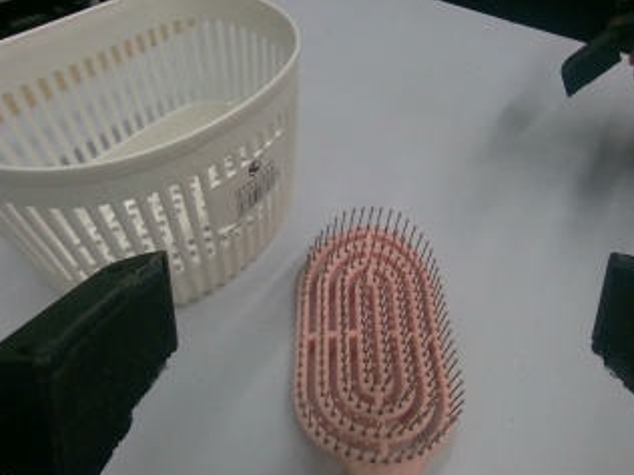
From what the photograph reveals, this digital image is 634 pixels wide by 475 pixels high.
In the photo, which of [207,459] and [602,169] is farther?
[602,169]

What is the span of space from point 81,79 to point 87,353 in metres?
0.20

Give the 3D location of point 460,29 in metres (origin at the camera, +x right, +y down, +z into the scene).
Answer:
(0.150, -0.218, 0.444)

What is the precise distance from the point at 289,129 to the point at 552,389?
18.0 centimetres

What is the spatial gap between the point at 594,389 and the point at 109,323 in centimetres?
22.3

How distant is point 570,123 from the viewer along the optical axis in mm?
344

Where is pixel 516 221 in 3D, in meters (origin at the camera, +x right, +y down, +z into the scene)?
(0.129, -0.010, 0.273)

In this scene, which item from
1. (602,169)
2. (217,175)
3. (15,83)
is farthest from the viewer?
(602,169)

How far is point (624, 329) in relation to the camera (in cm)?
7.5

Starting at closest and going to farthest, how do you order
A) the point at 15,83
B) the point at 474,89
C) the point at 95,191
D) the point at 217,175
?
the point at 95,191 < the point at 217,175 < the point at 15,83 < the point at 474,89

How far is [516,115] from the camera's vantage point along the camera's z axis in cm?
34.9

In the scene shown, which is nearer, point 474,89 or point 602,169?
point 602,169

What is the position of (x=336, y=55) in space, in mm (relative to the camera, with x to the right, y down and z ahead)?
(18, -167, 398)

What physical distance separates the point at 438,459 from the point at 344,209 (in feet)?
0.49

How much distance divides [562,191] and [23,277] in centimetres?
33.3

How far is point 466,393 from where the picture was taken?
20.1 centimetres

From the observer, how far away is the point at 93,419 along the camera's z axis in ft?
0.22

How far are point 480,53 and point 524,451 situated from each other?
14.31 inches

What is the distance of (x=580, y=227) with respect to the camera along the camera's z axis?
271 millimetres

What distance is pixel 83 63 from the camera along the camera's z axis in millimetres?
220

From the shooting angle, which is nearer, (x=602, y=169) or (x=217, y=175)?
(x=217, y=175)

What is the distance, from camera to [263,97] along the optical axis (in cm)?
17.3

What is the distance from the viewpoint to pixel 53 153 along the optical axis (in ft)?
0.74
